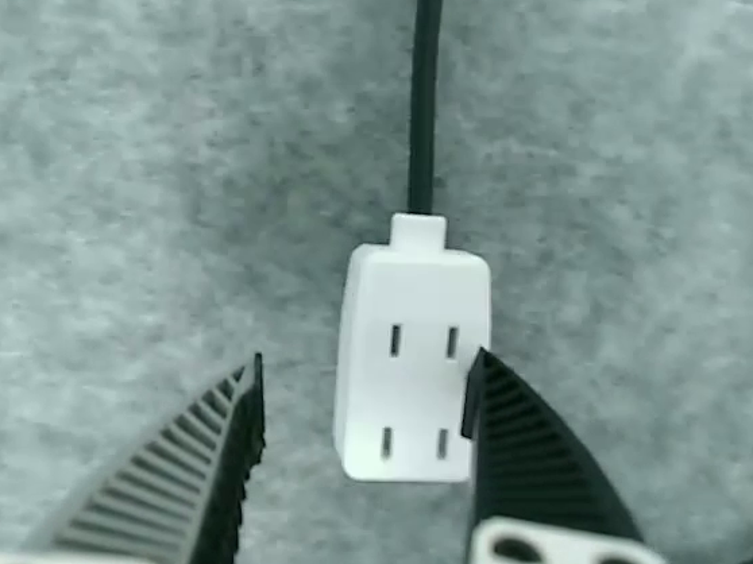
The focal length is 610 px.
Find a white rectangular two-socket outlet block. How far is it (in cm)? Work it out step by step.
Pixel: (416, 301)
Opposite edges: (403, 480), (424, 216)
Size in pixels = √((424 - 403)² + (480 - 216)²) = 265 px
Physical size ≈ 5.6 cm
Depth = focal length × physical size / size in pixels = 610 × 5.6 / 265 = 12.9 cm
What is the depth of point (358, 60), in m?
0.137
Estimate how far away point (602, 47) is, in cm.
13.7
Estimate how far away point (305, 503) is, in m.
0.151
